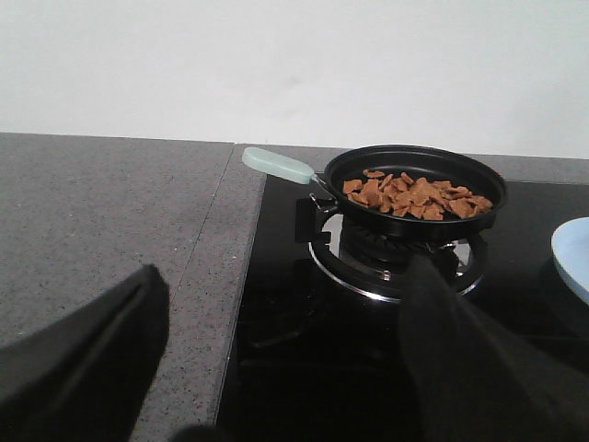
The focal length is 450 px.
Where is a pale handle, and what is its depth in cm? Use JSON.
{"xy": [267, 161], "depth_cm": 38.4}
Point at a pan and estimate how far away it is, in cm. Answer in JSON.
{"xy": [433, 163], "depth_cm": 49.1}
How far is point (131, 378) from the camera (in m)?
0.091
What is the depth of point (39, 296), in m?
0.404
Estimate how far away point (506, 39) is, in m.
0.625
